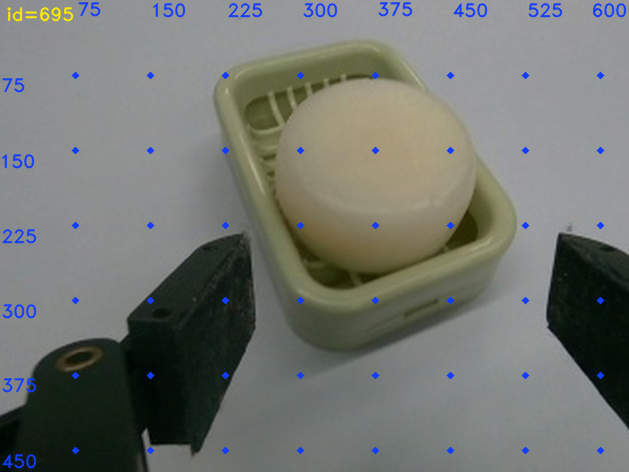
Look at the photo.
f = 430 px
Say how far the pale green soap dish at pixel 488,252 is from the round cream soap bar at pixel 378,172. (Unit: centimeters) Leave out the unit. 4.4
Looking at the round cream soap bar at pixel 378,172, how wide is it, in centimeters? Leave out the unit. 6.5
